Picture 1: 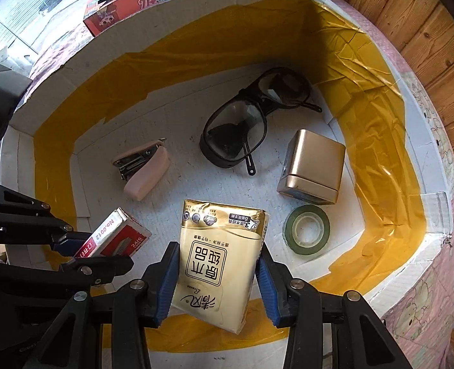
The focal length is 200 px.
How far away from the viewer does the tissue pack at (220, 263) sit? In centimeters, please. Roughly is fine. 10
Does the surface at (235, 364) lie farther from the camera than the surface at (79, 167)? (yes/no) no
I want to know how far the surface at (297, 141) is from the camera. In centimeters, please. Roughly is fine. 15
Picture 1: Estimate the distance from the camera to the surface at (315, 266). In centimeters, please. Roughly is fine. 16
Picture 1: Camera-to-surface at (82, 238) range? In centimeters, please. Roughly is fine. 11
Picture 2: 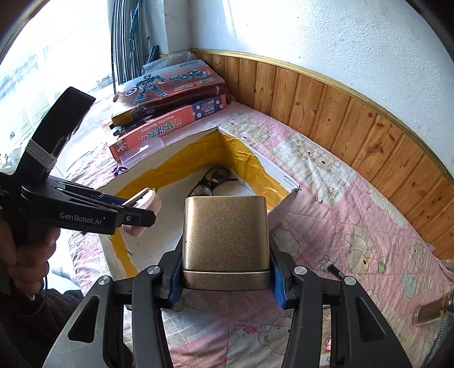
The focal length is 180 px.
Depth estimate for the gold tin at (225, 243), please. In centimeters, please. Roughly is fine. 9
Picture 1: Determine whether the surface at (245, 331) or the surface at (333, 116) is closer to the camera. surface at (245, 331)
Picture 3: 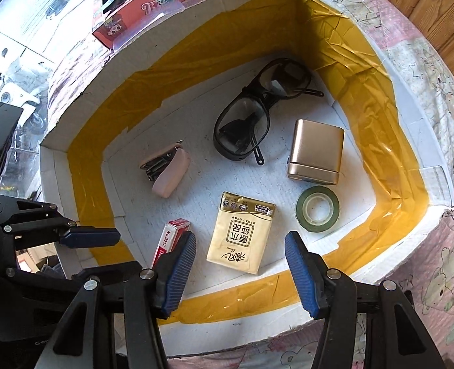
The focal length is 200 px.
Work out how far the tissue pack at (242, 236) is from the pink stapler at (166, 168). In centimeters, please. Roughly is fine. 11
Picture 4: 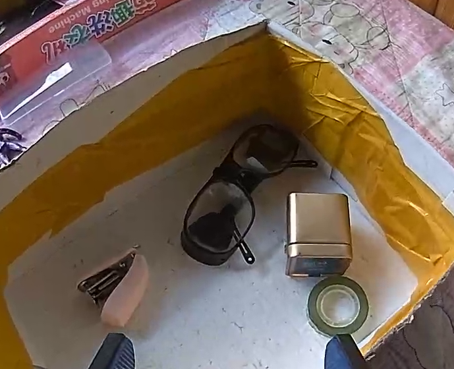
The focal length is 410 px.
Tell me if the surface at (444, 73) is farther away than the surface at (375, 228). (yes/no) yes
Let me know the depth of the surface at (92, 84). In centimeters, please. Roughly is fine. 45
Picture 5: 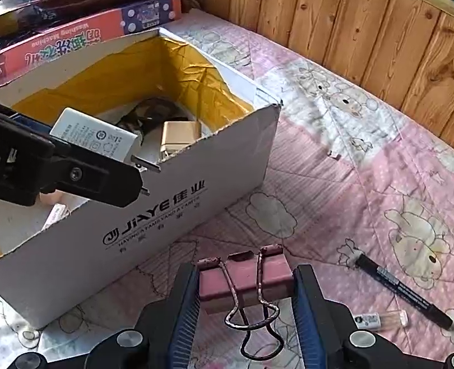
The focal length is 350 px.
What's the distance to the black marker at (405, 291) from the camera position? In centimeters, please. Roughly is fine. 31
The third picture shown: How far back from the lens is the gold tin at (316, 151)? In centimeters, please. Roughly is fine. 16
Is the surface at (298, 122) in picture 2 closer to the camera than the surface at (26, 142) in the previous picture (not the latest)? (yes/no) no
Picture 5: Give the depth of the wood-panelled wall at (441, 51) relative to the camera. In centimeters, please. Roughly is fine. 46
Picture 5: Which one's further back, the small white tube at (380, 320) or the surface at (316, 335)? small white tube at (380, 320)
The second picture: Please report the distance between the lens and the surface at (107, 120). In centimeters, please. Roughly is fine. 55
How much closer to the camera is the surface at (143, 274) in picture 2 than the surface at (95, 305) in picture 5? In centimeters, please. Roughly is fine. 22
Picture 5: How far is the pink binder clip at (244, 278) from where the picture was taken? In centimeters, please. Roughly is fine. 11
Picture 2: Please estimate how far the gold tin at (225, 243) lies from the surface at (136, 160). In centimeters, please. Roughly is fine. 48
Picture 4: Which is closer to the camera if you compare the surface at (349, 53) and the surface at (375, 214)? surface at (375, 214)
